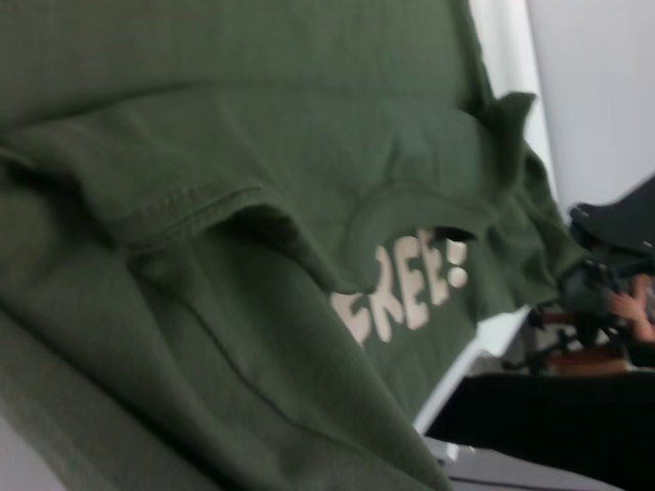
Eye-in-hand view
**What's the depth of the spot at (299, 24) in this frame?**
It's about 310 mm away.

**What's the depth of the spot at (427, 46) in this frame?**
It's about 461 mm away.

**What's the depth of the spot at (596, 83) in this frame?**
It's about 800 mm away.

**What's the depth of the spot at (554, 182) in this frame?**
It's about 841 mm away.

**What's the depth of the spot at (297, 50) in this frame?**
It's about 306 mm away.

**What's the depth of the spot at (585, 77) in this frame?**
It's about 803 mm away.

